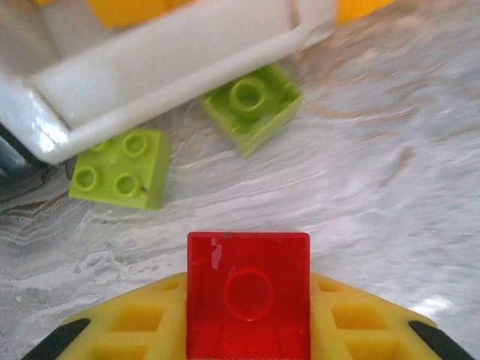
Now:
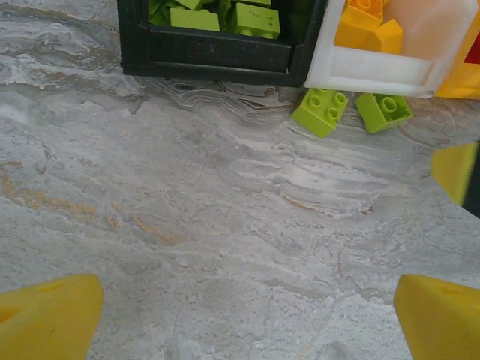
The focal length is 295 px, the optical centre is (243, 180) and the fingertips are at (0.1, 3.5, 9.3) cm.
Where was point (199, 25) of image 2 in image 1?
out of view
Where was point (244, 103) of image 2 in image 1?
[12, 216]
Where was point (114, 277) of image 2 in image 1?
out of view
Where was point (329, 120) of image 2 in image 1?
[121, 199]
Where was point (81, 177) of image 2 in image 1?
out of view
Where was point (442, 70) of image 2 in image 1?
out of view
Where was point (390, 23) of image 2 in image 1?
out of view
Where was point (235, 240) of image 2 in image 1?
out of view
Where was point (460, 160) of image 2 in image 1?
out of view
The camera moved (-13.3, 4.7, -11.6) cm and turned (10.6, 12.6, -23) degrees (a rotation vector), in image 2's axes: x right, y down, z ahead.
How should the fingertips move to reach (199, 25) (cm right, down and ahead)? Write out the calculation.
Match in image 1: out of view, so can't triangulate
Depth ≈ 18.7 cm
Right of the camera = (x - centre x) × depth / focal length = (199 - 243) × 18.7 / 295 = -2.8 cm
Down from the camera = (y - centre y) × depth / focal length = (25 - 180) × 18.7 / 295 = -9.8 cm
From the fingertips = (right, down, depth) - fingertips = (-2.8, -9.8, 18.7) - (0.1, 3.5, 9.3) = (-2.9, -13.3, 9.4) cm
Between the fingers? no
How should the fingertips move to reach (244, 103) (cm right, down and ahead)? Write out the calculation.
Match in image 1: (12, 216)
Lens distortion: small
With the camera's turn undone = (12, 216) rotated by (-10.6, -12.6, 23) degrees = (-126, 153)
Shift in x = -126 - 244 = -370 px
Pixels from centre = -126 - 243 = -369 px
Depth = (focal length × move right - pixels from centre × move ahead) / shift = (295 × (-13.3) - (-369) × (-11.6)) / (-370) = (-3923.5 - 4280.4) / (-370) = -8203.9 / (-370) = 22.2 cm
Right of the camera = (x - centre x) × depth / focal length = (244 - 243) × 22.2 / 295 = 0.1 cm
Down from the camera = (y - centre y) × depth / focal length = (103 - 180) × 22.2 / 295 = -5.8 cm
From the fingertips = (right, down, depth) - fingertips = (0.1, -5.8, 22.2) - (0.1, 3.5, 9.3) = (0.0, -9.3, 12.9) cm
Between the fingers? no
